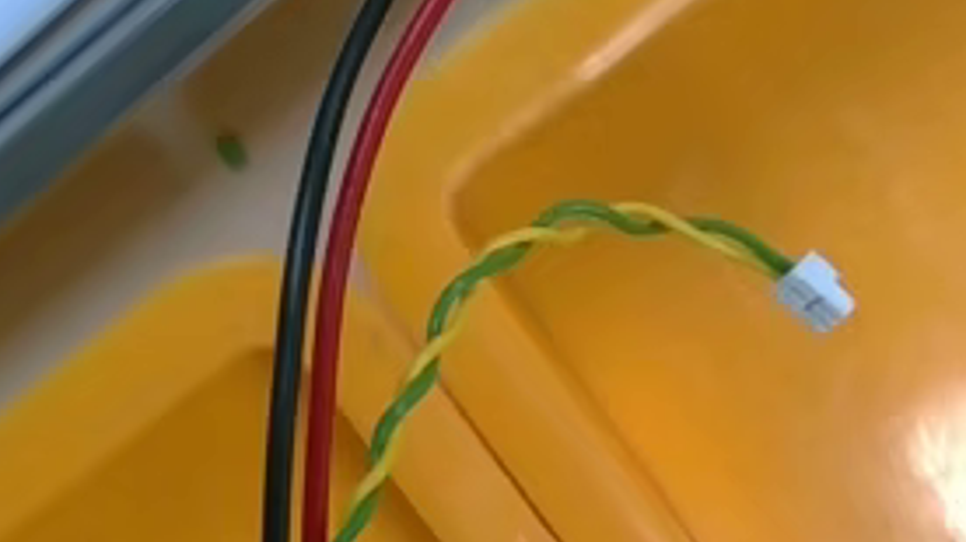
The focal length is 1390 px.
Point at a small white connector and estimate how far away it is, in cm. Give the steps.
Location: (810, 288)
Endpoints: (791, 268), (843, 320)
Size in the image = √((843 - 791)² + (320 - 268)²) = 74 px
Actual size ≈ 1.5 cm
Depth = focal length × actual size / size in the image = 1390 × 1.5 / 74 = 28.2 cm
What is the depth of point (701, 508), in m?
0.289
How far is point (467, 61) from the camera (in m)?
0.207
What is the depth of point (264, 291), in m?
0.216
